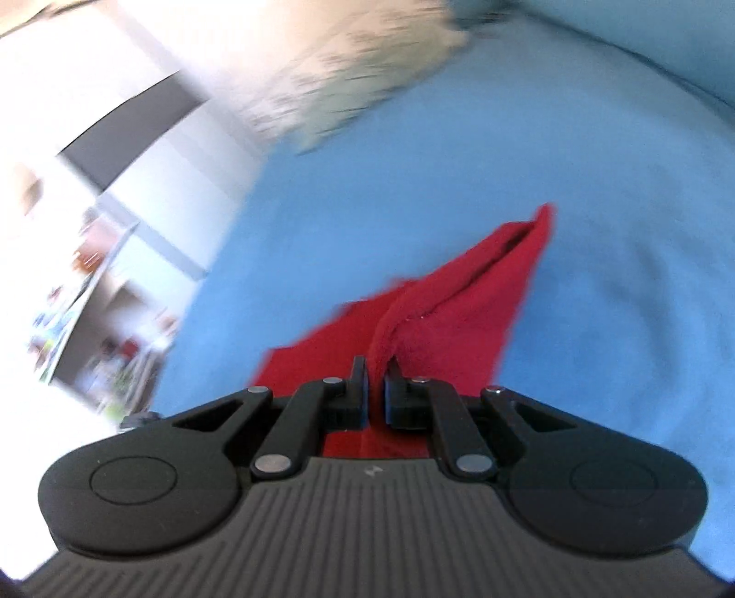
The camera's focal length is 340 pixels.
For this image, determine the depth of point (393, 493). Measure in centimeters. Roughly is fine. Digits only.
5
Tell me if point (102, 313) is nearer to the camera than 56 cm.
no
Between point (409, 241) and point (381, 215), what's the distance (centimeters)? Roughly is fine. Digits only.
11
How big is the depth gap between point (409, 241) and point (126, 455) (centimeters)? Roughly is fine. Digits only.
41
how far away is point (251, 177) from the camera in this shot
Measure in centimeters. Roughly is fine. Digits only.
143
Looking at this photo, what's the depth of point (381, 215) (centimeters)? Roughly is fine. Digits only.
55
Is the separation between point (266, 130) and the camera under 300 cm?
yes
